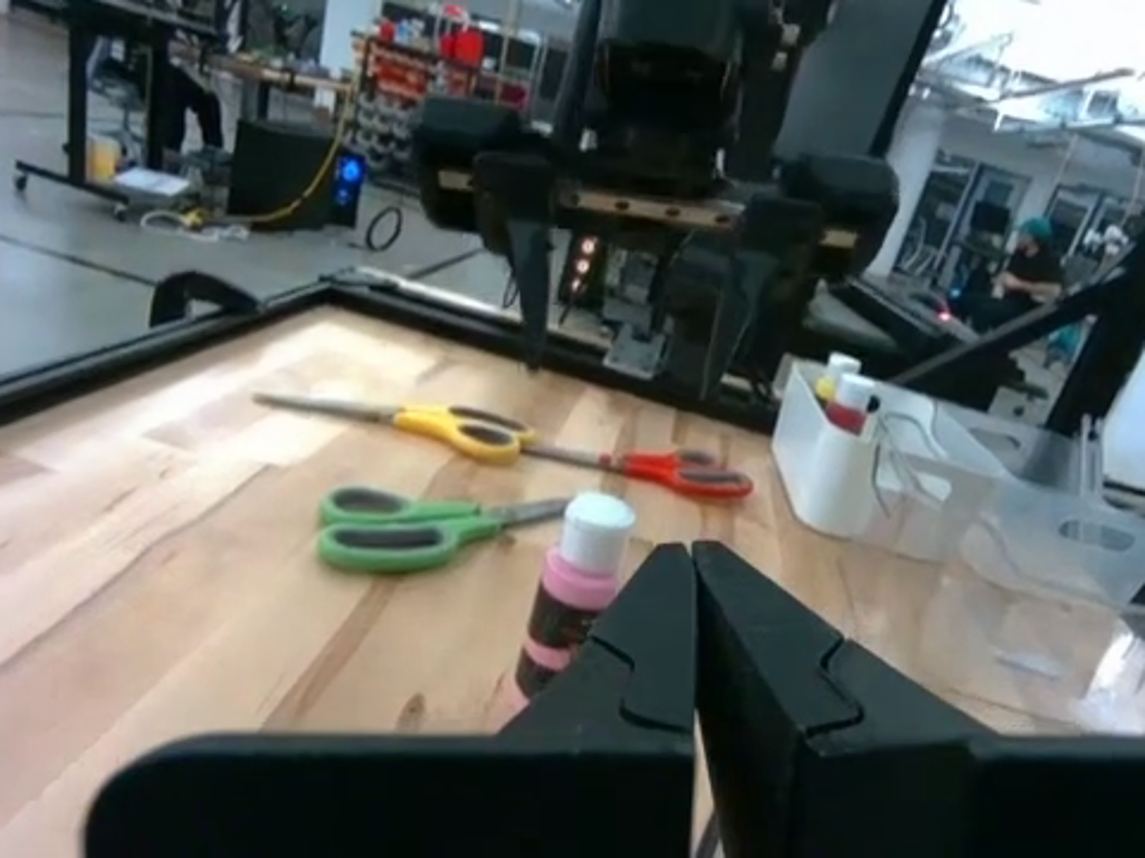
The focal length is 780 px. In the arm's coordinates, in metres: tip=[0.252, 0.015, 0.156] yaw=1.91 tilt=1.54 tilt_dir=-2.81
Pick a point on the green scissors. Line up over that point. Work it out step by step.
Green scissors: pixel (390, 532)
Where the gripper would land: below the image
Gap right in the image ≈ -0.092 m
Gap up in the image ≈ 0.259 m
Image right, in the arm's axes = (cos(yaw), sin(yaw)) = (cos(1.91), sin(1.91)) = (-0.333, 0.943)
Image up, in the arm's axes = (-sin(yaw), cos(yaw)) = (-0.943, -0.333)
Move = gap right · image right + gap up · image up = -0.092 · (-0.333, 0.943) + 0.259 · (-0.943, -0.333) = (-0.214, -0.173) m
Goal = tip + move = (0.252, 0.015) + (-0.214, -0.173) = (0.038, -0.158) m
Distance to move = √((-0.214)² + (-0.173)²) = 0.275 m
Lined up before moving (within 0.02 m)? 0.275 ≥ 0.02, so no
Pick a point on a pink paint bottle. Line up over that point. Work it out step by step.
Pink paint bottle: pixel (580, 570)
Where the gripper would land: below the image
Gap right in the image ≈ -0.002 m
Gap up in the image ≈ 0.148 m
Image right, in the arm's axes = (cos(yaw), sin(yaw)) = (cos(1.91), sin(1.91)) = (-0.333, 0.943)
Image up, in the arm's axes = (-sin(yaw), cos(yaw)) = (-0.943, -0.333)
Move = gap right · image right + gap up · image up = -0.002 · (-0.333, 0.943) + 0.148 · (-0.943, -0.333) = (-0.139, -0.051) m
Goal = tip + move = (0.252, 0.015) + (-0.139, -0.051) = (0.113, -0.036) m
Distance to move = √((-0.139)² + (-0.051)²) = 0.148 m
Lined up before moving (within 0.02 m)? 0.148 ≥ 0.02, so no
